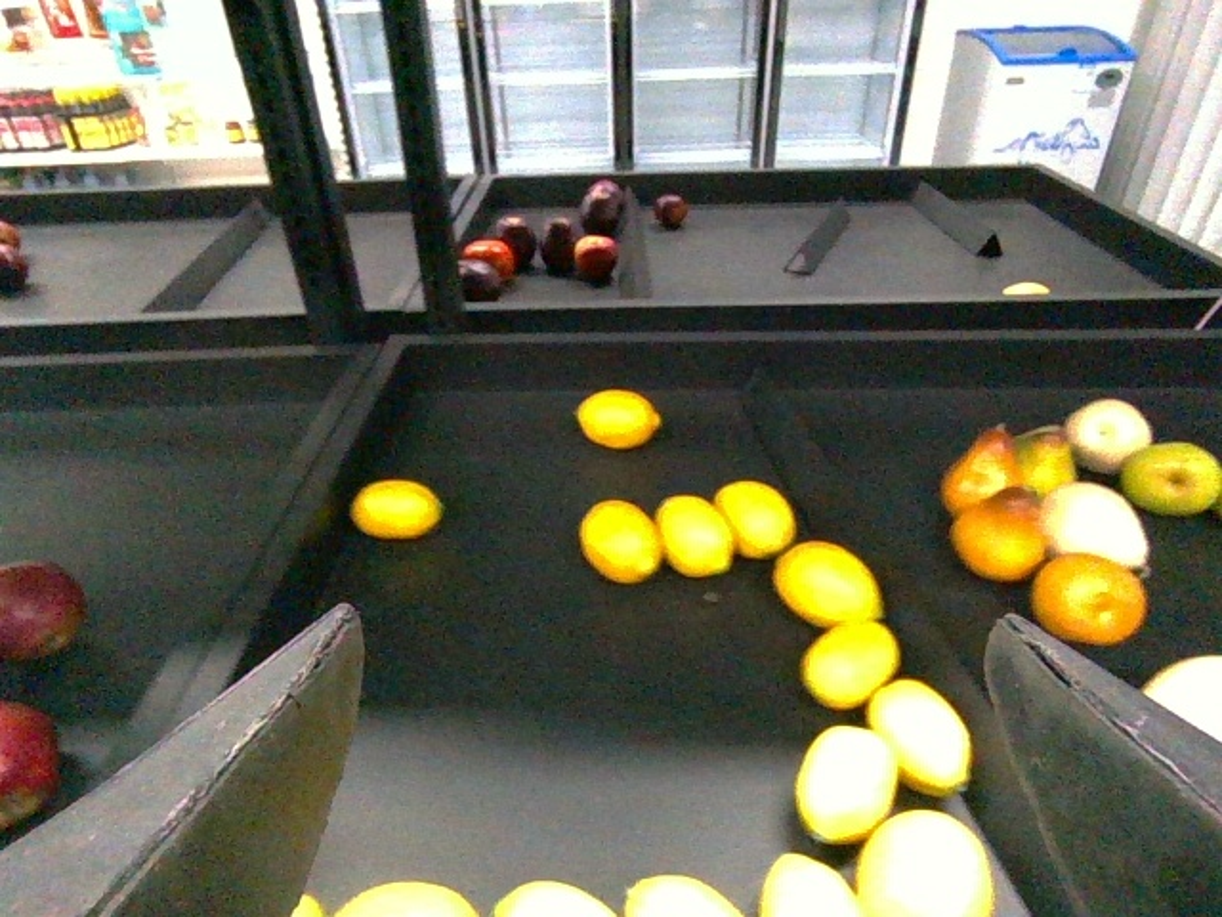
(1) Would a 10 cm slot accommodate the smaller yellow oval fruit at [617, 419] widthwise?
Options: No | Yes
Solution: Yes
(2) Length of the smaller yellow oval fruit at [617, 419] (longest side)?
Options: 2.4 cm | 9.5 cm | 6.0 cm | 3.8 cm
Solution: 9.5 cm
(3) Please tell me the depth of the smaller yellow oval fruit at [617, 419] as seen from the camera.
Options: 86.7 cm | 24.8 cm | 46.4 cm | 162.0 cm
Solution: 86.7 cm
